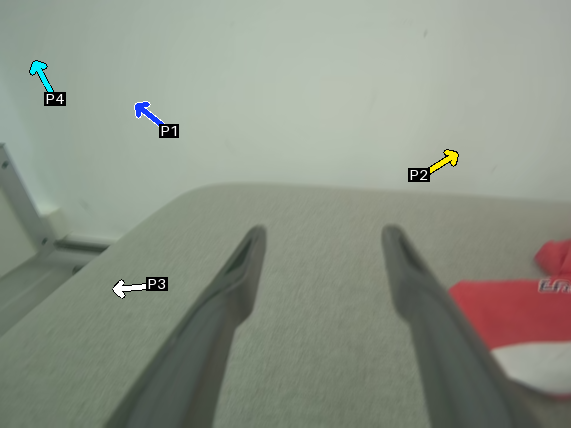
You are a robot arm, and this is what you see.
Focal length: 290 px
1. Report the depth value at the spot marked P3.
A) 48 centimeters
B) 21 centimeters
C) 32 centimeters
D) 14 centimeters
C
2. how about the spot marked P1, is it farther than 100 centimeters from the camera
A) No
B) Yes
A
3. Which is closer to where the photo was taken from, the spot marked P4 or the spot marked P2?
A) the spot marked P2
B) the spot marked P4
A
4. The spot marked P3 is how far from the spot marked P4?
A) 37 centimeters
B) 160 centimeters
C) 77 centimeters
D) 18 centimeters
C
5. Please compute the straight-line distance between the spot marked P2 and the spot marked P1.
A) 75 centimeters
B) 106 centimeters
A
